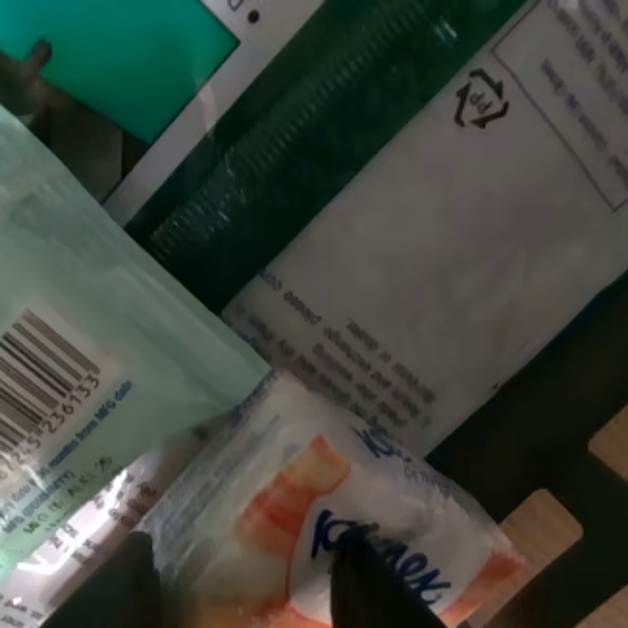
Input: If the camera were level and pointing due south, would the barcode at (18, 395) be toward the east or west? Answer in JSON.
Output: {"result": "east"}
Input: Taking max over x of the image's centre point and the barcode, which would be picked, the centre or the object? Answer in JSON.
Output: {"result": "the centre"}
